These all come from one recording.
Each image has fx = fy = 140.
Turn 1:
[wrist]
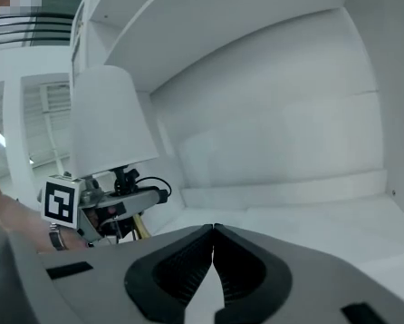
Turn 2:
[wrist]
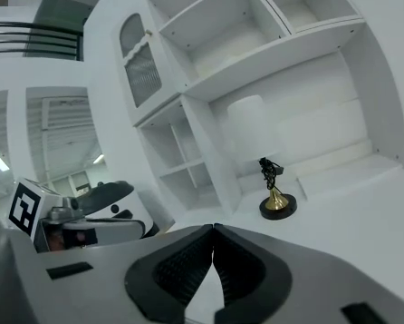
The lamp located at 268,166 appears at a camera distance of 40 centimetres.
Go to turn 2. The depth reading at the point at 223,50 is 55 centimetres.
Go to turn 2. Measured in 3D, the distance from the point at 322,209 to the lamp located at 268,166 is 21 centimetres.
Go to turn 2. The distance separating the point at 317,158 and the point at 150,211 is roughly 127 centimetres.
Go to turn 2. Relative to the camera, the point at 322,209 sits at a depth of 31 centimetres.
